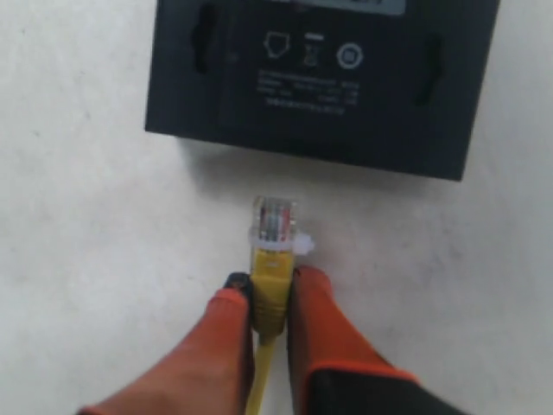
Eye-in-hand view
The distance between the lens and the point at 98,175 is 0.143 meters.
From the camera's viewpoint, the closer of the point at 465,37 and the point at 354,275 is the point at 465,37.
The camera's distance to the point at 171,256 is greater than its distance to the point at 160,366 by 0.072 meters.
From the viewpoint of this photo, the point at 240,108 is 0.107 meters away.
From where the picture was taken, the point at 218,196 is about 0.140 meters away.
